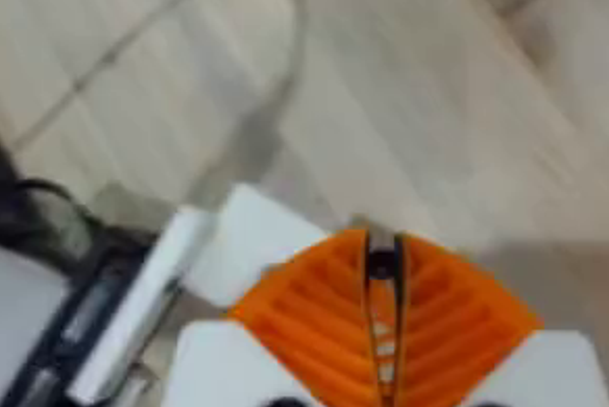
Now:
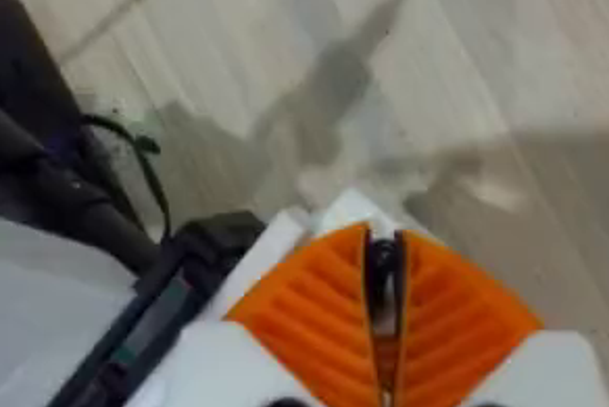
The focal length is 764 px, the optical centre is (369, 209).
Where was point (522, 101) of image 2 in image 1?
[421, 163]
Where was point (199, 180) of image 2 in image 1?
hidden
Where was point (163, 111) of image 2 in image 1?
[106, 191]
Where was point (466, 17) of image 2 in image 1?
[368, 95]
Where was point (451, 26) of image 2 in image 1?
[356, 102]
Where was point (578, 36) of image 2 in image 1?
[465, 105]
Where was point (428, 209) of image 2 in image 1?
hidden
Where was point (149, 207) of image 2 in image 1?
hidden
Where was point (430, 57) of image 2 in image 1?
[340, 130]
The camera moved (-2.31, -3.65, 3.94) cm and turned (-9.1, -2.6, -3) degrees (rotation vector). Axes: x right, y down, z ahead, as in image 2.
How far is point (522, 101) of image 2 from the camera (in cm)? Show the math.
In image 1: (421, 163)
Lens distortion: small
Corrected for the turn = (421, 163) rotated by (9.1, 2.6, 3) degrees = (463, 42)
Disparity in x = 463 - 522 = -59 px
Pixels from centre = 463 - 369 = 94 px
Depth = (focal length × move right - pixels from centre × move ahead) / disparity = (764 × (-2.31) - 94 × 3.94) / (-59) = (-1764.84 - 370.36) / (-59) = -2135.2 / (-59) = 36.2 cm
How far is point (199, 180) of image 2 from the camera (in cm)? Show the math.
In image 1: hidden, so can't triangulate
Estimated depth ≈ 40.8 cm
